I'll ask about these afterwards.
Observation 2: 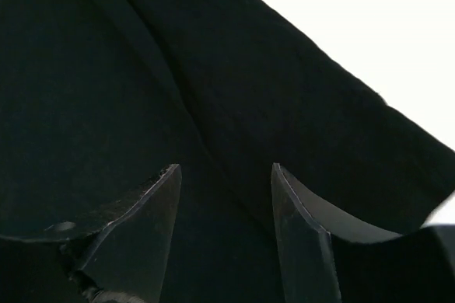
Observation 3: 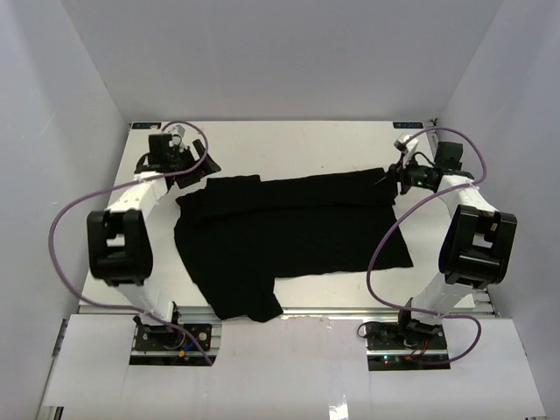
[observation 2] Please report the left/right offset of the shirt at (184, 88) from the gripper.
Just about 0.044 meters to the left.
